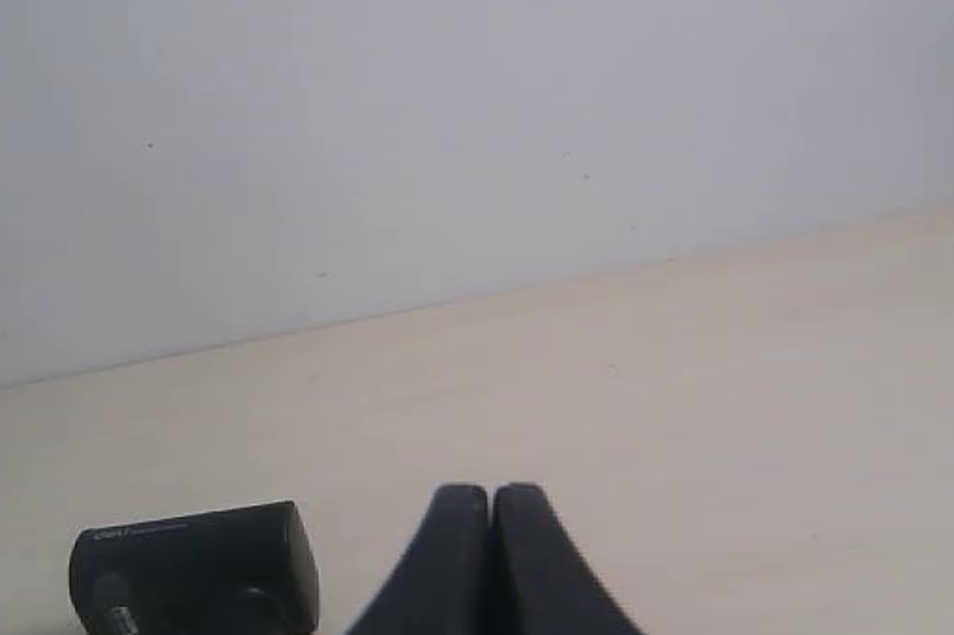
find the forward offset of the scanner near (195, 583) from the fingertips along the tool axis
Around 22.7 cm.
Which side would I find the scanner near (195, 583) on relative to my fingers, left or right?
Left.
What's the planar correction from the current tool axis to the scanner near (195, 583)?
12.1 cm to the left; 17.8 cm down.
